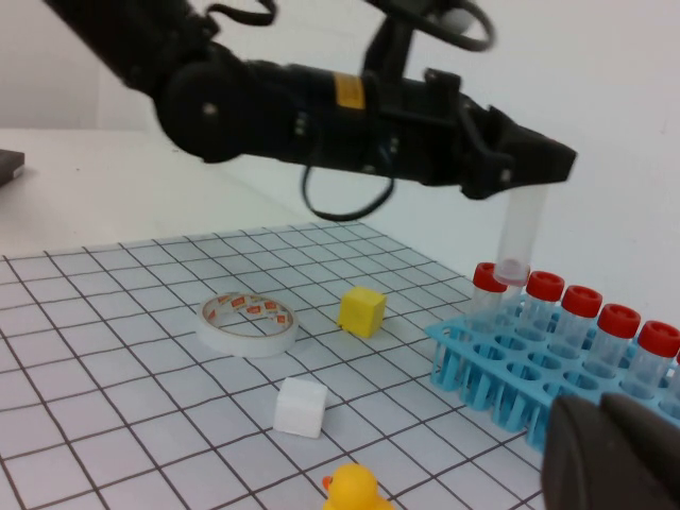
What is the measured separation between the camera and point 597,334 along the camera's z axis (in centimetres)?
51.2

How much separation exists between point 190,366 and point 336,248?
14.02 inches

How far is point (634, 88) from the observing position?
636 mm

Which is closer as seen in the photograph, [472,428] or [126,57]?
[126,57]

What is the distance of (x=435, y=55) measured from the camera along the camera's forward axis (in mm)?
806

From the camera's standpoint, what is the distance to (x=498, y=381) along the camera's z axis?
514mm

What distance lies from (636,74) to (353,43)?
0.403 metres

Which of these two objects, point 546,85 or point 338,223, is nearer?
point 546,85

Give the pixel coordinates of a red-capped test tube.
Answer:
[524, 228]

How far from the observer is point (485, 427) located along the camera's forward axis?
51.8cm

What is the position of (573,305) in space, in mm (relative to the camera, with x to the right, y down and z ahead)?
(195, 35, 522)

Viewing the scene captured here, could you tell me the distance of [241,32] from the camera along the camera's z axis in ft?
3.549

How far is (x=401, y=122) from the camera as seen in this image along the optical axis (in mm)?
398

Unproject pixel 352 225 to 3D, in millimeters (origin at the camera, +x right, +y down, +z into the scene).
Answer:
(30, -53, 935)

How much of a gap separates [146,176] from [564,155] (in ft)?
2.700

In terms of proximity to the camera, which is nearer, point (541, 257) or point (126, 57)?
point (126, 57)

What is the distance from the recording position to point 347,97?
1.274 feet

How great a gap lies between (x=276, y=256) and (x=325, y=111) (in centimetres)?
40.4
